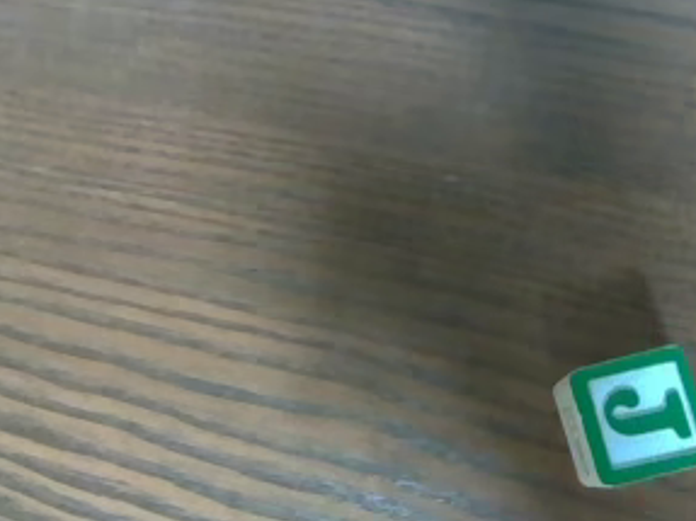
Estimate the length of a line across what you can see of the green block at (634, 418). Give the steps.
True size ≈ 2.9 cm
Edge pixels: (619, 360), (650, 477)
Size in pixels = √((650 - 619)² + (477 - 360)²) = 121 px
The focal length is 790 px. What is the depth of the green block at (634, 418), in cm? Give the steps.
Depth = focal length × true size / size in pixels = 790 × 2.9 / 121 = 18.9 cm
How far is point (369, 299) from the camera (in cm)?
24.2
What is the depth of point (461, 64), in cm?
25.5
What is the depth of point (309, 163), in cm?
25.4
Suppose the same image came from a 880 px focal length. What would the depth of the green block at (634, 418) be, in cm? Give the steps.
Depth = focal length × true size / size in pixels = 880 × 2.9 / 121 = 21.1 cm
